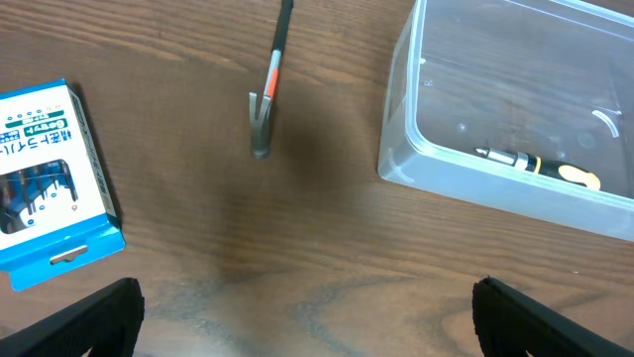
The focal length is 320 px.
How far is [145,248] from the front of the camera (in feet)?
0.822

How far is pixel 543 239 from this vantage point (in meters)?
0.311

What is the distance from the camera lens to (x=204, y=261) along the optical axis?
0.255m

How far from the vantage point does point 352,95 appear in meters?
0.327

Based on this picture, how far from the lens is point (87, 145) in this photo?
9.92 inches

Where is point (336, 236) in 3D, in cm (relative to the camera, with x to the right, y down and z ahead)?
(1.5, 5.0, 27.9)

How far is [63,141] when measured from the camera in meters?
0.244

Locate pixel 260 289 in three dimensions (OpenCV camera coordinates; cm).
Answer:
(-4.7, 8.8, 25.6)

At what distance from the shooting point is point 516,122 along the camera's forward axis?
0.351m

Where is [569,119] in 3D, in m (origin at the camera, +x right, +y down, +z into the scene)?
(0.287, -0.068, 0.365)

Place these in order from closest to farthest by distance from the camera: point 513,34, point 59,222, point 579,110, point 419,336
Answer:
point 59,222
point 419,336
point 513,34
point 579,110

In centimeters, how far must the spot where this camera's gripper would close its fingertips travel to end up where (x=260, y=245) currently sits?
17.9

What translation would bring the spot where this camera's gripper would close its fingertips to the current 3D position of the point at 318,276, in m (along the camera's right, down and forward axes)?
(0.000, 0.047, 0.171)

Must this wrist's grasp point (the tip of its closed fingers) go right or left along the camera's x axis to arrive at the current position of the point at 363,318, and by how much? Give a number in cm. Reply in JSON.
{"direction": "right", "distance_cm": 3.7}

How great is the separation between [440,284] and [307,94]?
215 mm

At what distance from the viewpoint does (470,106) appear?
34.7 centimetres

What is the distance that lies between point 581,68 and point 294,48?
33.9 centimetres

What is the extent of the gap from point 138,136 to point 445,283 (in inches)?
11.70

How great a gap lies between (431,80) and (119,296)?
1.137ft

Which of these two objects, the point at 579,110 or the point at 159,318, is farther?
the point at 579,110

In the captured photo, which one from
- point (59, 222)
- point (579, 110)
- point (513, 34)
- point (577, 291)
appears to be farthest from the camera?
point (579, 110)

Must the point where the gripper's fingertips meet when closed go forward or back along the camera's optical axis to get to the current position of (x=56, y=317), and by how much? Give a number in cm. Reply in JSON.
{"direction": "back", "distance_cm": 2.8}

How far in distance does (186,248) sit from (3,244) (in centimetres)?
11.5

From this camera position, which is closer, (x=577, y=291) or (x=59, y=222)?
(x=59, y=222)

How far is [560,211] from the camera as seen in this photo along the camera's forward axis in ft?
0.934

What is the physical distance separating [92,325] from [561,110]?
45.7cm
